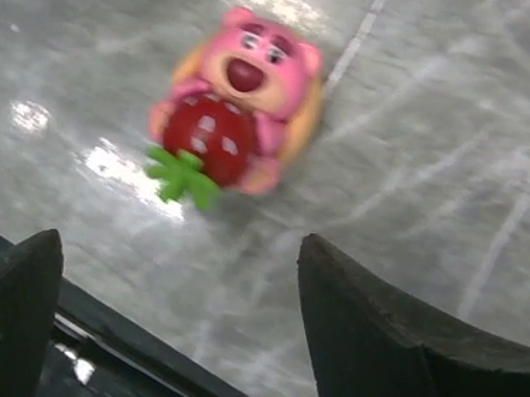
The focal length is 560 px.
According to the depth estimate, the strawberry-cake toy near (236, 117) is 16.6 centimeters from the camera.
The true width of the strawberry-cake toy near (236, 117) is 4.9 centimeters.
